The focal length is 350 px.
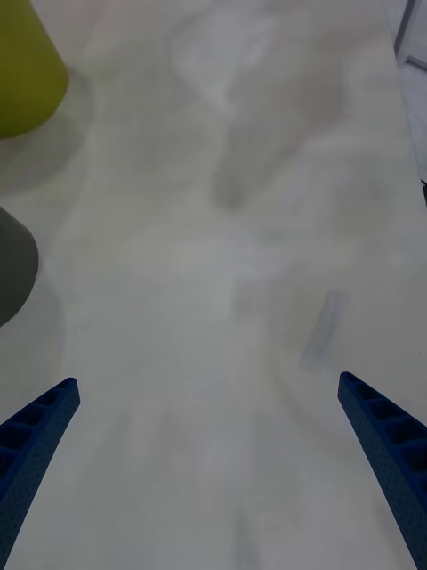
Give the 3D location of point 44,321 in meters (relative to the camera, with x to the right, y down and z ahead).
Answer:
(-0.192, 0.040, 0.398)

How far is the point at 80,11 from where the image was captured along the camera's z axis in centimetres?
55.9

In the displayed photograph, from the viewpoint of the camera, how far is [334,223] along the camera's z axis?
1.191 feet

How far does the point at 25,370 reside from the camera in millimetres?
386

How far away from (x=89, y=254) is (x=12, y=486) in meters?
0.337

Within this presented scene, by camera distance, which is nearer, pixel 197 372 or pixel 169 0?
pixel 197 372

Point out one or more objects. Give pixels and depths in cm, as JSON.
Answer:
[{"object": "green bin", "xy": [27, 72], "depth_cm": 43.5}]

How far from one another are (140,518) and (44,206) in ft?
1.226

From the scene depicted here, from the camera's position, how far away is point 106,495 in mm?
323

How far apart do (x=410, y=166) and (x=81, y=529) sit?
0.484 m

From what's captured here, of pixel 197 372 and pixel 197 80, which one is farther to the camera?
pixel 197 80

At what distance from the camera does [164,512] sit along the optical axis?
308mm

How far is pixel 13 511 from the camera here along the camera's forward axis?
0.325 ft

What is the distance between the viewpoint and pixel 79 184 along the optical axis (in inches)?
17.65

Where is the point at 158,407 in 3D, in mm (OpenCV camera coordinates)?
(-52, 117, 339)

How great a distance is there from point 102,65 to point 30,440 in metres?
0.557

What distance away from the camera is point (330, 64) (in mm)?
430

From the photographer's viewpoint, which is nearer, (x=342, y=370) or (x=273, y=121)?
(x=342, y=370)
